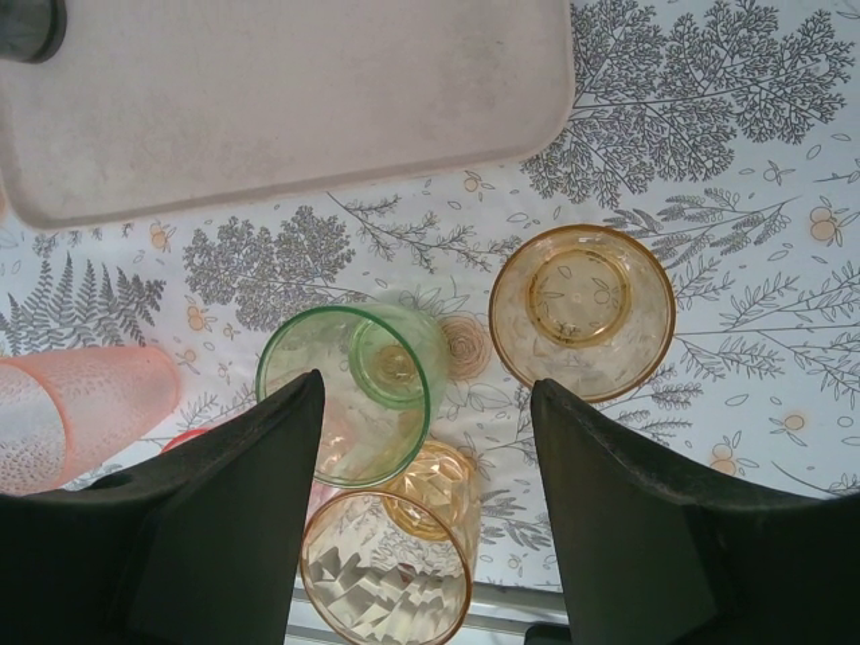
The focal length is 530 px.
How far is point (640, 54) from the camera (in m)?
0.262
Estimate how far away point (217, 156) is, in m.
0.326
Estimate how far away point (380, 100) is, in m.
0.295
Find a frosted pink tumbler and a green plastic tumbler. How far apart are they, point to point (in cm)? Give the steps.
Frosted pink tumbler: at (75, 406), depth ~ 27.3 cm
Green plastic tumbler: at (380, 355), depth ~ 32.1 cm
Difference across the image ~ 15.7 cm
Depth difference = 32.1 - 27.3 = 4.8 cm
Distance = sqrt(difference across the image**2 + depth difference**2) = sqrt(15.7**2 + 4.8**2) = 16.4 cm
